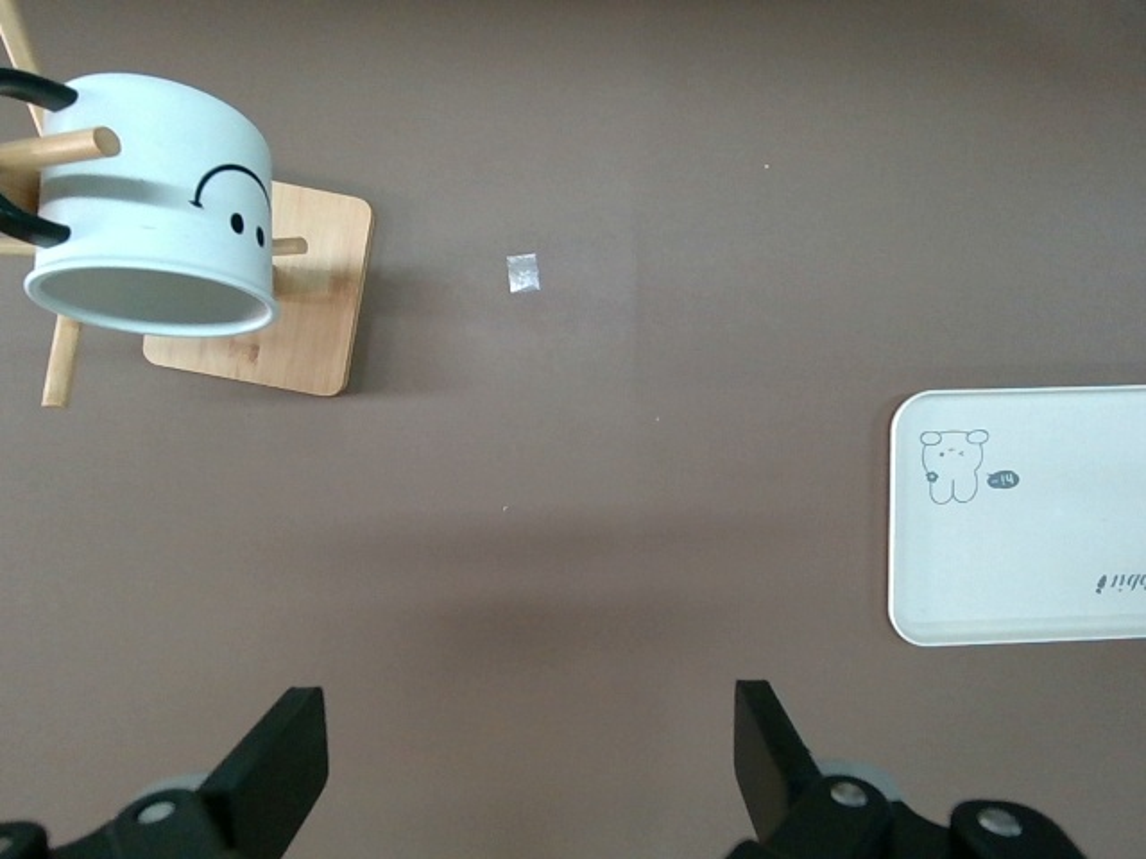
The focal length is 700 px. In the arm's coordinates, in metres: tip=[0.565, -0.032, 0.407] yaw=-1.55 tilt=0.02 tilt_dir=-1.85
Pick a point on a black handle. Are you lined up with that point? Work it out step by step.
Black handle: pixel (29, 228)
Spot straight below the gripper: (556, 465)
Offset right in the image ≈ -0.190 m
Offset up in the image ≈ 0.135 m
Image right, in the arm's axes = (cos(yaw), sin(yaw)) = (cos(-1.55), sin(-1.55)) = (0.021, -1.000)
Image up, in the arm's axes = (-sin(yaw), cos(yaw)) = (1.000, 0.021)
Move = offset right × image right + offset up × image up = -0.190 × (0.021, -1.000) + 0.135 × (1.000, 0.021) = (0.131, 0.193) m
Target = tip + move = (0.565, -0.032) + (0.131, 0.193) = (0.696, 0.161) m
Length of the move = √(0.131² + 0.193²) = 0.233 m
Lined up (within 0.02 m)? 0.233 ≥ 0.02, so no
